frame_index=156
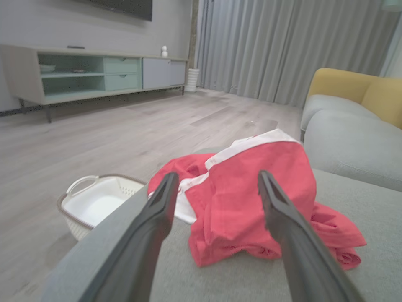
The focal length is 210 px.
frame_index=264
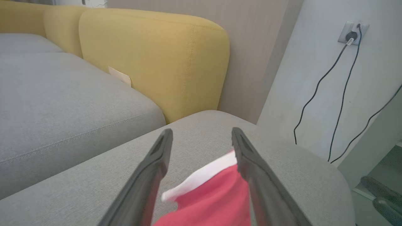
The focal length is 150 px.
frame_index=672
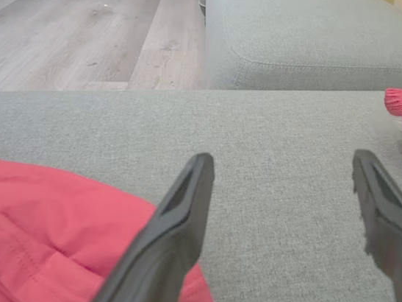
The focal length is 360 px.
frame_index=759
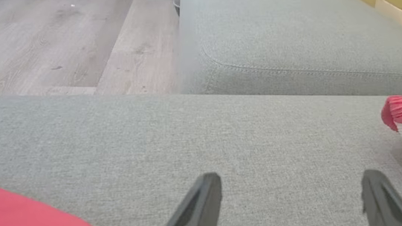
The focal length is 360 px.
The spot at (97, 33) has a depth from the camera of 5.7 ft.
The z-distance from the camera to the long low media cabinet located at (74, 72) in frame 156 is 5.7 ft.
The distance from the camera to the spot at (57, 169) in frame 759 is 1.0 ft.
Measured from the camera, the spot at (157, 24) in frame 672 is 6.0 ft away.
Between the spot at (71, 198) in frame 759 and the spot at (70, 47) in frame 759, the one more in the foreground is the spot at (71, 198) in frame 759.
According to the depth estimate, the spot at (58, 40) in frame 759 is 5.4 ft from the camera.
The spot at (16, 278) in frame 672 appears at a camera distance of 0.7 ft.
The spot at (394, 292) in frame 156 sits 0.7 ft from the camera.
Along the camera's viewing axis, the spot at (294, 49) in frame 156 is 10.8 ft out.
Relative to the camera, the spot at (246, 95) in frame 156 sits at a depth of 12.6 ft.
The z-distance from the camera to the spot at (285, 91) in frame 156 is 11.7 ft.
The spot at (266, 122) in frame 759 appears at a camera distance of 1.2 ft.
